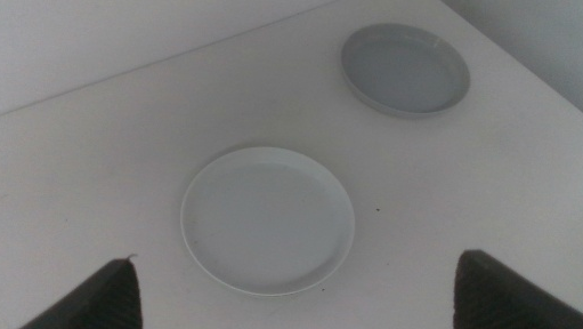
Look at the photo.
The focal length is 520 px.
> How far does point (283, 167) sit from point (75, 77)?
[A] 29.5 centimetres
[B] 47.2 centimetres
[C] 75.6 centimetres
A
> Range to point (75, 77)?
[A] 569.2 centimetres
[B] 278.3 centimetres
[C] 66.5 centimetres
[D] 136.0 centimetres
C
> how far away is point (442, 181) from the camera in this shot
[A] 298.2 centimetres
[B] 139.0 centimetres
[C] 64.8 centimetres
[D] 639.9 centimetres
C
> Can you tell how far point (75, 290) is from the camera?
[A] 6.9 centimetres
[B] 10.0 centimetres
B
